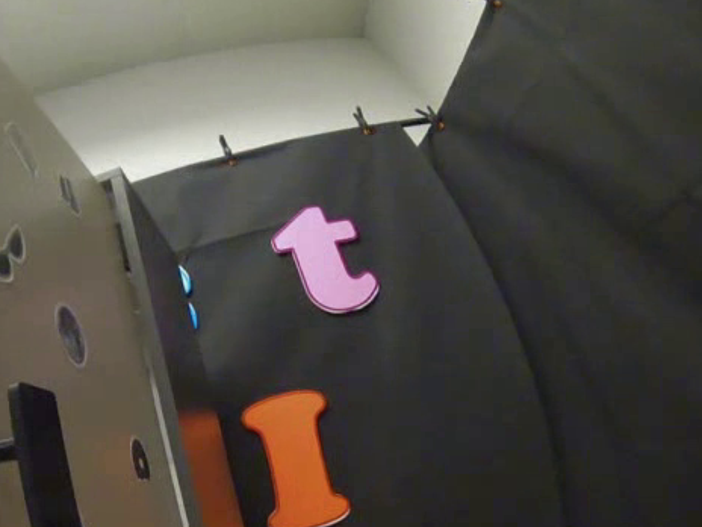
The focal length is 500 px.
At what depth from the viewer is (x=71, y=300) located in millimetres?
288

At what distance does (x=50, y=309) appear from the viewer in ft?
0.806

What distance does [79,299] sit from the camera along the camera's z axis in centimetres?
30.5

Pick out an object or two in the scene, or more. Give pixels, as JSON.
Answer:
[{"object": "door", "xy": [5, 427]}]

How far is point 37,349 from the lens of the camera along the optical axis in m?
0.209
